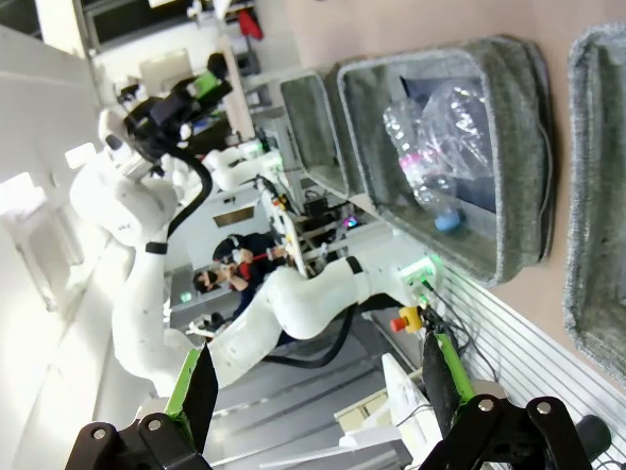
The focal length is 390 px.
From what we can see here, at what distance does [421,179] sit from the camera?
45.8 cm

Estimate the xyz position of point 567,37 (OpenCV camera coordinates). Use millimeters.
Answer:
(203, -159, 235)

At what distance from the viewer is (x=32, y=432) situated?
154.7cm

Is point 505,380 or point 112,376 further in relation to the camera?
point 112,376

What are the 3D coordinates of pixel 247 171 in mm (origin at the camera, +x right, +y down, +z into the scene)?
(-421, -407, 2453)

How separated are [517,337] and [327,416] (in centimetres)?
327.4

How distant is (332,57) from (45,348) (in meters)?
2.536

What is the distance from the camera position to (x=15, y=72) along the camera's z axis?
2.663 meters

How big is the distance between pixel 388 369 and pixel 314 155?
724 mm

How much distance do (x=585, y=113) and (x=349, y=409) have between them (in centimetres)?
311.6

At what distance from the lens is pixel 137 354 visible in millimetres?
669

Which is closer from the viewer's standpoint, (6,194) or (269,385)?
(6,194)

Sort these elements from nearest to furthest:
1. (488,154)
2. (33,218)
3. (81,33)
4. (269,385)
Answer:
(488,154)
(33,218)
(269,385)
(81,33)

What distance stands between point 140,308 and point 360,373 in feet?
12.008

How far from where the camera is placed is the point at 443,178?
0.455m

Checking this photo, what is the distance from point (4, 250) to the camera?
6.537ft

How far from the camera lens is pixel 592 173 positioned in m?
0.208

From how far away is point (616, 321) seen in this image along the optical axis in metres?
0.230

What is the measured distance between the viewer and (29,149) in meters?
2.755

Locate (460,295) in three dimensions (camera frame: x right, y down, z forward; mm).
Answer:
(334, 134, 830)

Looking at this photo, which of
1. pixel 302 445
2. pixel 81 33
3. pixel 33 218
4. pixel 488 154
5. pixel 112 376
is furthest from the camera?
pixel 81 33

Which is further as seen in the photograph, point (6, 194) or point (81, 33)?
point (81, 33)

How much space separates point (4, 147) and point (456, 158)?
3.257 m
